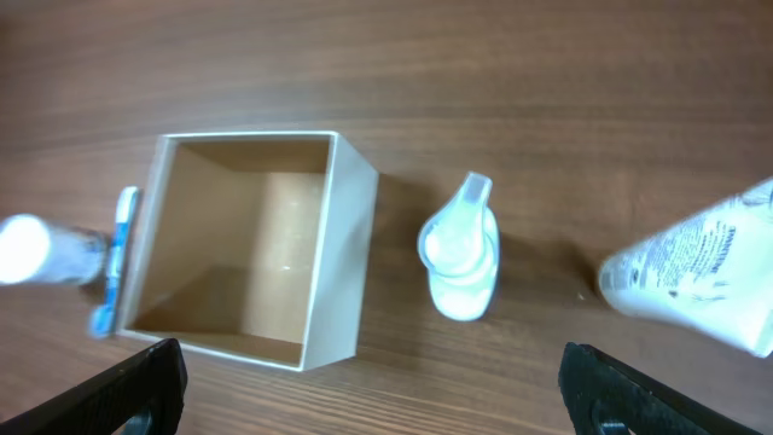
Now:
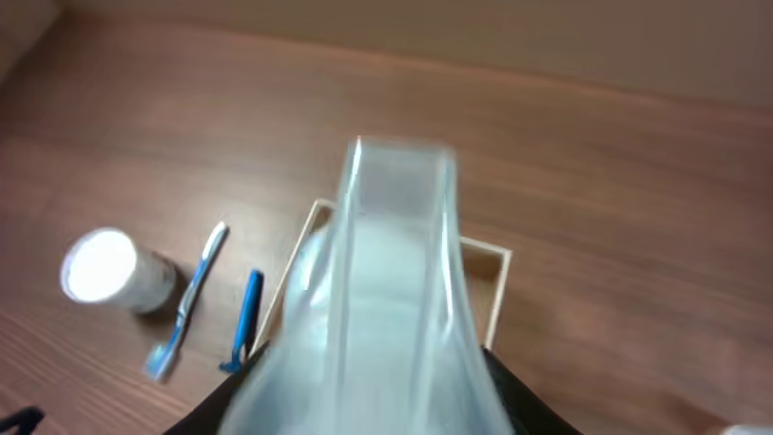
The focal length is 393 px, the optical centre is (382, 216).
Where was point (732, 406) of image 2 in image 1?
[626, 238]
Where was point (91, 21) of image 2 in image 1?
out of view
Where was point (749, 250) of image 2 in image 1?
[643, 67]
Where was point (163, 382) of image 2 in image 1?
[112, 337]
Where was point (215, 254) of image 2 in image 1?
[135, 216]
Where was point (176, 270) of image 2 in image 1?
[107, 240]
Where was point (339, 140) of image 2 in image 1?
[222, 75]
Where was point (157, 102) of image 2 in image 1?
[62, 89]
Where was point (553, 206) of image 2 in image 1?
[431, 79]
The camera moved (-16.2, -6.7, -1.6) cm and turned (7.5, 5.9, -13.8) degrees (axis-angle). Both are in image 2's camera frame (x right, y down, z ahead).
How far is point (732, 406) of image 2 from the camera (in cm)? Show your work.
Same point in image 1: (626, 238)
Lens distortion: small
Without the rotation = (626, 238) rotated by (-7.5, -5.9, 13.8) degrees = (561, 339)
Parallax in x = 561 - 732 = -171 px
Pixels from centre = 561 - 382 = 179 px
Depth = (focal length * move right - pixels from centre * move ahead) / parallax = (393 * (-16.2) - 179 * (-1.6)) / (-171) = (-6366.6 - (-286.4)) / (-171) = -6080.2 / (-171) = 35.6 cm
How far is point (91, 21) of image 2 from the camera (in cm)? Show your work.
Same point in image 1: out of view, so can't triangulate
Depth ≈ 70.2 cm
